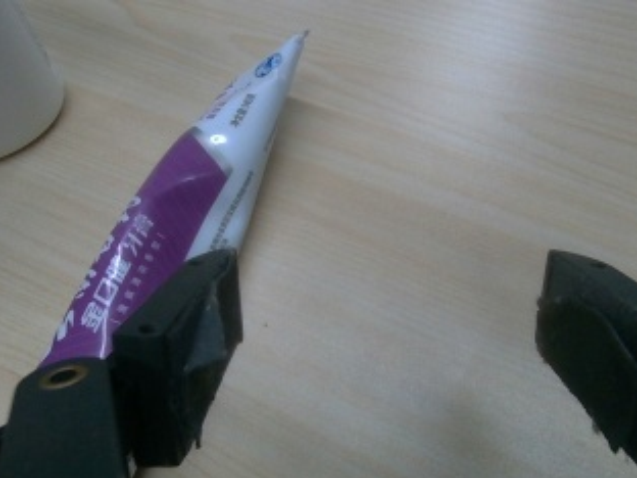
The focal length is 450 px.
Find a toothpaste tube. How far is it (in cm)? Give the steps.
Location: (184, 219)
Edge pixels: (148, 180), (238, 247)
Apparent size = sqrt((238 - 148)^2 + (247 - 180)^2) = 112 px
Actual size ≈ 3.5 cm
Distance from the camera = focal length * actual size / apparent size = 450 * 3.5 / 112 = 14.1 cm
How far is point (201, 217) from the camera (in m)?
0.143
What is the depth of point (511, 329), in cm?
14.5
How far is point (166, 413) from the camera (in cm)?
6.9
